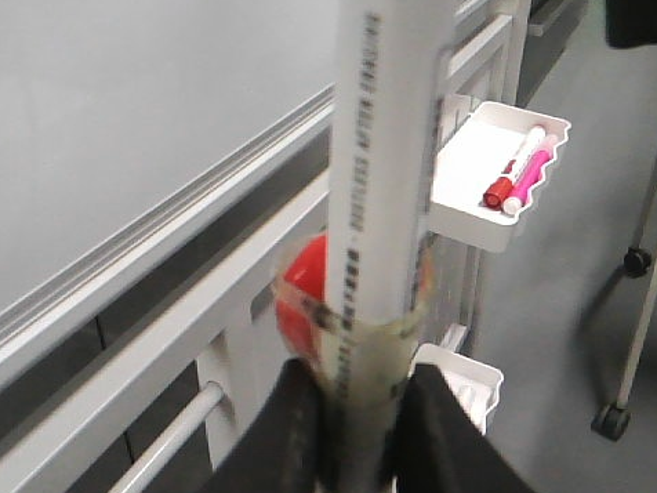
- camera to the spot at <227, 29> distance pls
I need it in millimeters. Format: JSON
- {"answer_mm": 258}
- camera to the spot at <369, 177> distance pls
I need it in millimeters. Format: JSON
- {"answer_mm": 91}
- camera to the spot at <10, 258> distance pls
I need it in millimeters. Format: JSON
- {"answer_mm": 198}
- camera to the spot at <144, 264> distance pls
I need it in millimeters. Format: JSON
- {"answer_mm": 239}
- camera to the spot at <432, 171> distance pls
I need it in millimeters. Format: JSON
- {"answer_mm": 95}
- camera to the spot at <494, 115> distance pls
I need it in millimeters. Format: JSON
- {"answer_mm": 642}
